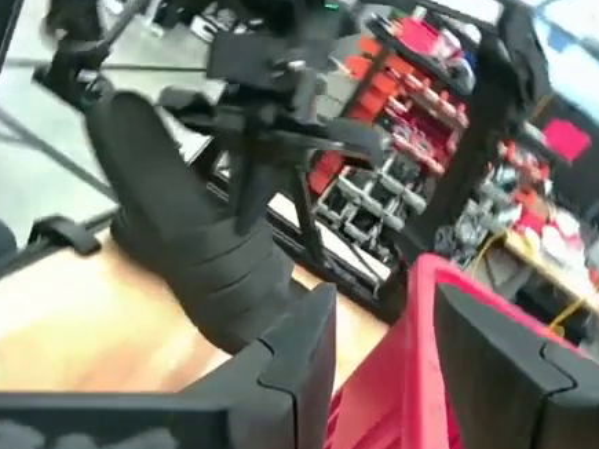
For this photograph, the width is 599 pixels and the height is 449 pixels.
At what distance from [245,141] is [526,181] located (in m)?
2.00

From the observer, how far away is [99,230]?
0.51 metres

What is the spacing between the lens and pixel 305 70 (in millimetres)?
323

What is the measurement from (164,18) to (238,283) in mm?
4434

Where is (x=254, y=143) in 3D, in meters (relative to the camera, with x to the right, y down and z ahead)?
(-0.034, -0.063, 0.351)

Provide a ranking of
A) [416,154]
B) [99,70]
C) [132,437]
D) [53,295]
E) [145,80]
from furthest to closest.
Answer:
[145,80] → [416,154] → [99,70] → [53,295] → [132,437]

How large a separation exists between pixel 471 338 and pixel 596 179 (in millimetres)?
4949

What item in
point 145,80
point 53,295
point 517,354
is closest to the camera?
point 517,354

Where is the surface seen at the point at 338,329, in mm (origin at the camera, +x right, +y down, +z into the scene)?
(54, 143, 604)

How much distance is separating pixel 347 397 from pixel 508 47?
385 mm

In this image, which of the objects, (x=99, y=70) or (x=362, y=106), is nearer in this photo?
(x=99, y=70)

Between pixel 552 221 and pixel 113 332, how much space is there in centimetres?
257.8

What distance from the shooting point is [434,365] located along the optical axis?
250mm

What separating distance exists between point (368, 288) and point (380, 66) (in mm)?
1911

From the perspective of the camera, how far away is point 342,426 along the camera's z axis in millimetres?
337

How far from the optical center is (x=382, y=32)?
2.34 metres

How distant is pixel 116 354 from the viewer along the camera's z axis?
0.40 m

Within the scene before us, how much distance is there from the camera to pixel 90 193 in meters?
1.97

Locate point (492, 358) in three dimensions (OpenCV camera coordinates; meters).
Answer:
(0.032, 0.022, 0.070)

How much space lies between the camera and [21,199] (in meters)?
1.72

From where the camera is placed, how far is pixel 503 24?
43.3cm

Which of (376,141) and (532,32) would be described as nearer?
(376,141)

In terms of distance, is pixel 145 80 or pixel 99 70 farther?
pixel 145 80
